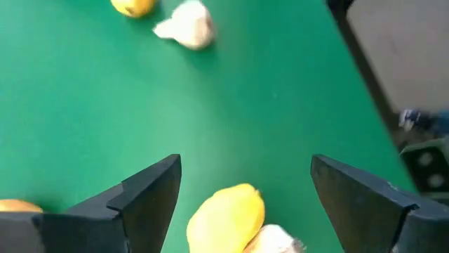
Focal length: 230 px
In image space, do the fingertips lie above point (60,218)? yes
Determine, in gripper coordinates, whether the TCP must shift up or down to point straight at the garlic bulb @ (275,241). down
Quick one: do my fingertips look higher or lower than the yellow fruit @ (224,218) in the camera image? higher
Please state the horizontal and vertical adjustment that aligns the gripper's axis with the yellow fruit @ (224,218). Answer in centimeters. left 1.1 centimeters / down 6.1 centimeters
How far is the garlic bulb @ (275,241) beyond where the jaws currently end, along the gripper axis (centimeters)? 3.1 centimeters
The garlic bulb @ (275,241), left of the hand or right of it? right
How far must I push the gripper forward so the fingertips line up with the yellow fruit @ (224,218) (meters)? 0.035 meters
